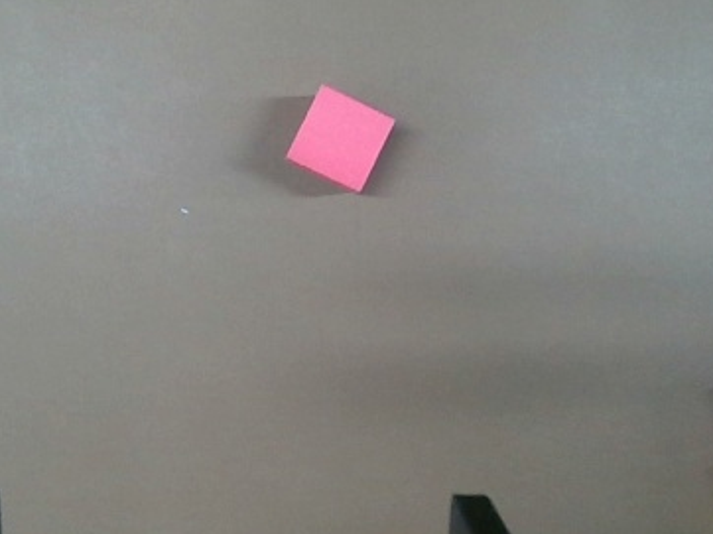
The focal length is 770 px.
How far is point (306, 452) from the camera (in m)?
0.638
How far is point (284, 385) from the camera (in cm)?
63.3
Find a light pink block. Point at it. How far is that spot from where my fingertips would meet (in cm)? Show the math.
Where the fingertips would meet: at (226, 533), depth ≈ 16.4 cm
Light pink block: at (339, 138), depth ≈ 56.0 cm
Forward = object depth - fingertip depth = 56.0 - 16.4 = 39.6 cm
Right of the fingertips ≈ 5.8 cm
Down from the fingertips ≈ -14.0 cm
Straight-line distance = √(forward² + right² + down²) = √(39.6² + 5.8² + (-14.0)²) = 42.4 cm
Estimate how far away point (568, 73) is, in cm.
61.8
